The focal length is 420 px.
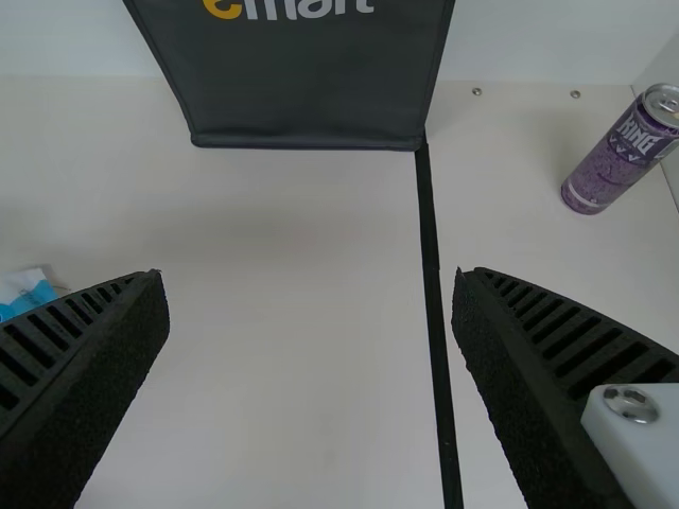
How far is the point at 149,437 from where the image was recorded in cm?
39.0

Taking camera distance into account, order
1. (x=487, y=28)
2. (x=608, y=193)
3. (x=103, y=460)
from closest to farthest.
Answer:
(x=103, y=460), (x=608, y=193), (x=487, y=28)

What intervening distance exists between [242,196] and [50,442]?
1.500 feet

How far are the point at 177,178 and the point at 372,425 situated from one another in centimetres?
36.7

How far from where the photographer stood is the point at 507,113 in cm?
57.1

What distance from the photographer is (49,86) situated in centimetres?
57.9

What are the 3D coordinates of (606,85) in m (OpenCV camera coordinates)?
(0.387, -0.246, 0.600)

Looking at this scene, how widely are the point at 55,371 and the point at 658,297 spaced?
56.1 cm

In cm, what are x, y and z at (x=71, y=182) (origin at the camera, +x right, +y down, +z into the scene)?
(-33.3, -8.8, 51.1)

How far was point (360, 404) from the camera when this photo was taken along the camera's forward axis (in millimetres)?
406

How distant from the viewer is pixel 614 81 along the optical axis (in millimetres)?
595

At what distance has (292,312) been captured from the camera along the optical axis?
0.445 metres

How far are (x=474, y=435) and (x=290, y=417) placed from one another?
0.177 metres

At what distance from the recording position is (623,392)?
6.3 cm

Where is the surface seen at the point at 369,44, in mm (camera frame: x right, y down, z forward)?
(29, -207, 409)

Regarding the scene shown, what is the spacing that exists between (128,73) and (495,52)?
51.2 cm

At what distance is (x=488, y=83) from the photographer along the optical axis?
23.48 inches

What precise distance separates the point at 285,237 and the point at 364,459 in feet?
0.813

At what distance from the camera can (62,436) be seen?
6.9cm

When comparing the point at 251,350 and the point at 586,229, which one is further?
the point at 586,229

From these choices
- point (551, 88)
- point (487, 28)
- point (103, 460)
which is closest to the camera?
point (103, 460)

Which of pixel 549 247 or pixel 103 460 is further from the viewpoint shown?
pixel 549 247

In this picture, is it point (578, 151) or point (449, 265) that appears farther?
point (578, 151)
